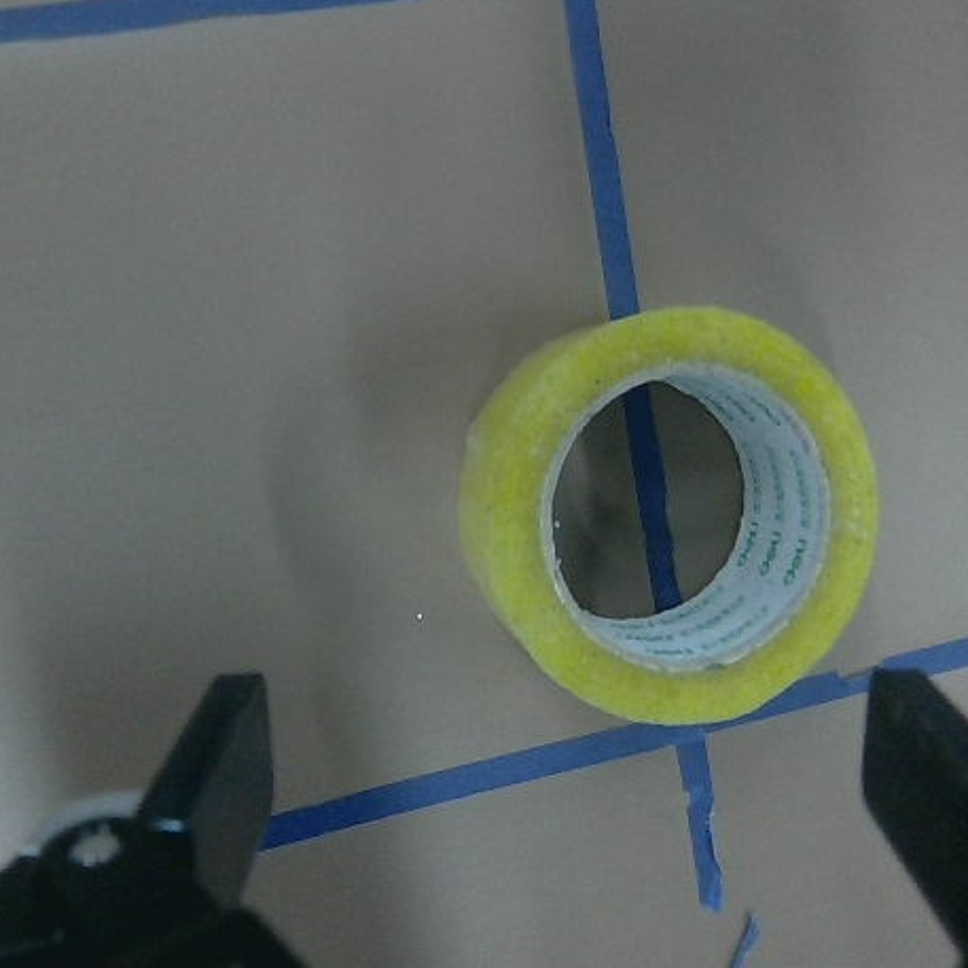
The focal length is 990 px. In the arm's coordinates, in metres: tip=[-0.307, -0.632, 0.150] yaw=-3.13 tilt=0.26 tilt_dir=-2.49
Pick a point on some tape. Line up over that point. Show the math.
Tape: pixel (695, 661)
Spot straight below the gripper: (443, 559)
Error right in the image ≈ 0.064 m
Error up in the image ≈ -0.024 m
Image right, in the arm's axes = (cos(yaw), sin(yaw)) = (cos(-3.13), sin(-3.13)) = (-1.000, -0.012)
Image up, in the arm's axes = (-sin(yaw), cos(yaw)) = (0.012, -1.000)
Move = error right * image right + error up * image up = 0.064 * (-1.000, -0.012) + (-0.024) * (0.012, -1.000) = (-0.064, 0.023) m
Goal = tip + move = (-0.307, -0.632) + (-0.064, 0.023) = (-0.371, -0.609) m
Distance to move = sqrt((-0.064)^2 + 0.023^2) = 0.068 m
Lined up already (within 0.02 m)? 0.068 >= 0.02, so no
